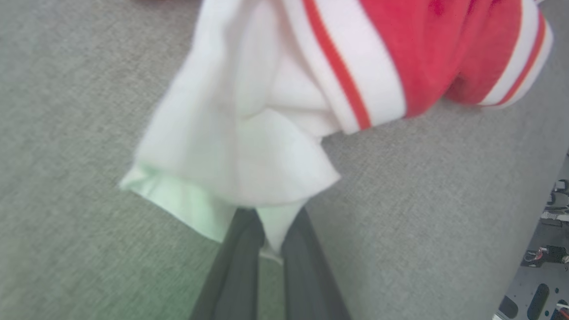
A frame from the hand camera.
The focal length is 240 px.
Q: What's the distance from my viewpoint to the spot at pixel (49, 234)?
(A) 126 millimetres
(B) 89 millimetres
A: (B) 89 millimetres
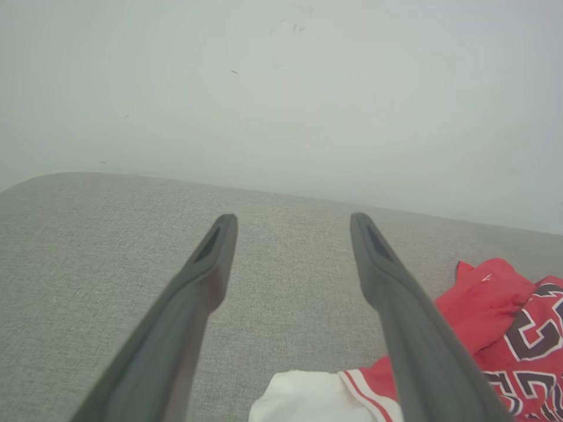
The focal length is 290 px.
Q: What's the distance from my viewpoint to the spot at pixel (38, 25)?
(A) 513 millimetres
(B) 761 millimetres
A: (A) 513 millimetres
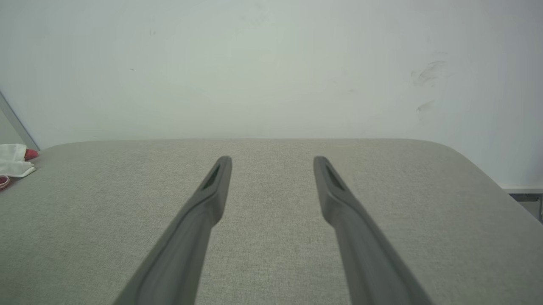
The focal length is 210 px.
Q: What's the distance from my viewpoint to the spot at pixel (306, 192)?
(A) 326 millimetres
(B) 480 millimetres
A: (A) 326 millimetres
